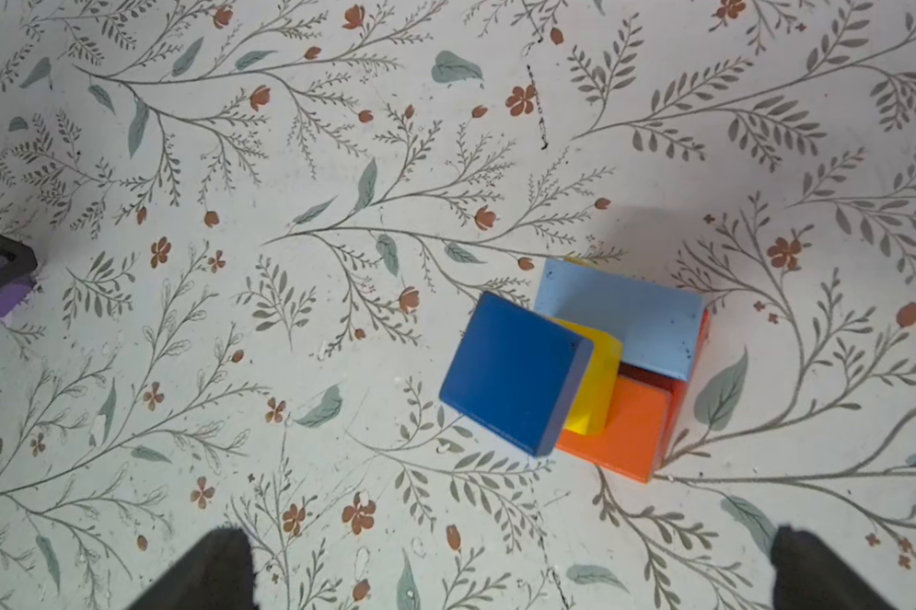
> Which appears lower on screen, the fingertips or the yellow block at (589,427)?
The fingertips are lower in the camera image.
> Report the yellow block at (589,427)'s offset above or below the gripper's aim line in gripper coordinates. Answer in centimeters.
The up/down move of the end effector in its own frame that lines it up with the yellow block at (589,427) is 5.6 centimeters down.
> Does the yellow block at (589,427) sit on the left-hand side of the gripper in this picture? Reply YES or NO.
NO.
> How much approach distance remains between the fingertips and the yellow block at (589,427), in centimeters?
The gripper's remaining advance to be level with the yellow block at (589,427) is 8.3 centimeters.
